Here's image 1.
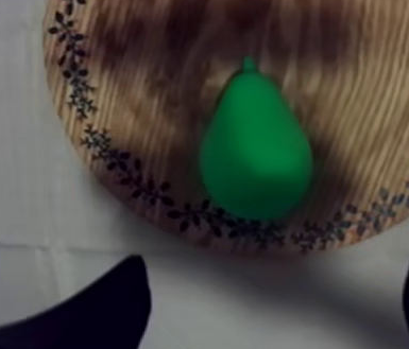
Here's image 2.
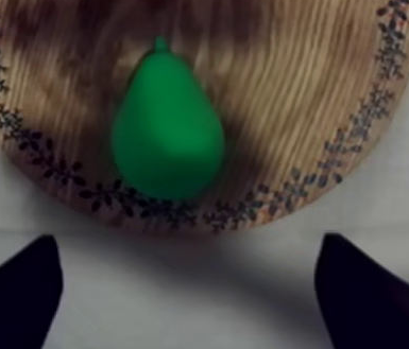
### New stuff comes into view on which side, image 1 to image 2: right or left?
right

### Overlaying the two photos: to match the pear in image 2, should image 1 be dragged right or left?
left

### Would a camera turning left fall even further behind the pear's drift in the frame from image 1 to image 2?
no

